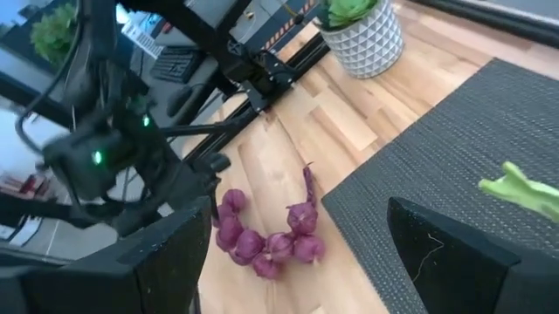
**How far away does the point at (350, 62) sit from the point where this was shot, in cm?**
55.6 cm.

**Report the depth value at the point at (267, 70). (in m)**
0.713 m.

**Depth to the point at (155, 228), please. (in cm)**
7.6 cm.

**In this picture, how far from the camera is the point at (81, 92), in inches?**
12.7 in.

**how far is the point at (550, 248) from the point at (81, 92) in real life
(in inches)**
21.4 in.

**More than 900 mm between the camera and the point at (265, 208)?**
No.

